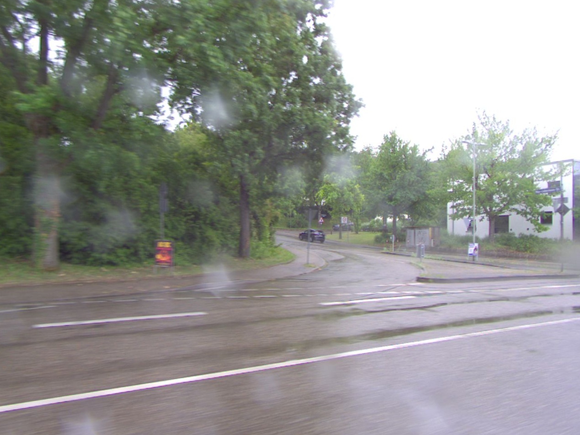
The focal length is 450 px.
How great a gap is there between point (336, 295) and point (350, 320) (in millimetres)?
3598

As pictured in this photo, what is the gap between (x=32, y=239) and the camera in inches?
532

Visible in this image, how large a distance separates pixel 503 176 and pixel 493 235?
6.30m

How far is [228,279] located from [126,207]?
6.22 metres

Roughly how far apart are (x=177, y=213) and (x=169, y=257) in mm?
5881

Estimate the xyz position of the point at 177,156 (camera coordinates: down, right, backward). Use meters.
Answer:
(-3.12, -5.99, -23.44)

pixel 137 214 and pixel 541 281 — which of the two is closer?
pixel 541 281

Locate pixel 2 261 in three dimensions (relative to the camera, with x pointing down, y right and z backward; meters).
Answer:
(1.42, -9.70, -14.07)

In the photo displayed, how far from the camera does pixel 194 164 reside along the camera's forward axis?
24.8 meters

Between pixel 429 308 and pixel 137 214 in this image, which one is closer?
pixel 429 308

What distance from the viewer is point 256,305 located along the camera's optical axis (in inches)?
358

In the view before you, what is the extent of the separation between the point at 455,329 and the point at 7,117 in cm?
1947

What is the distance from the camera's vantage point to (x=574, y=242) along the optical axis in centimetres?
4439

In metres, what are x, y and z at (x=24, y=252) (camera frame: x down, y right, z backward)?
(1.23, -9.77, -15.47)

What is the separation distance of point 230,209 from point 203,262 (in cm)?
551

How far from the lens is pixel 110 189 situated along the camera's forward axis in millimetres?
16990

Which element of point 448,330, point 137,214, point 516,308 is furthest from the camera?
point 137,214

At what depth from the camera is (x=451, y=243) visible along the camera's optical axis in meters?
48.8

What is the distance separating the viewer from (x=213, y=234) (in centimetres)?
1980

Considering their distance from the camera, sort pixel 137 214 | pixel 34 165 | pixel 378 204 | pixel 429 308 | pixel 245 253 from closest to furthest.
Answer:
pixel 429 308, pixel 34 165, pixel 137 214, pixel 245 253, pixel 378 204

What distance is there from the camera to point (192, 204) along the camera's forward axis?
21.5 meters

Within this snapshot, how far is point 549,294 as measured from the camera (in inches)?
510

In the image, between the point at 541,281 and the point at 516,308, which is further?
the point at 541,281
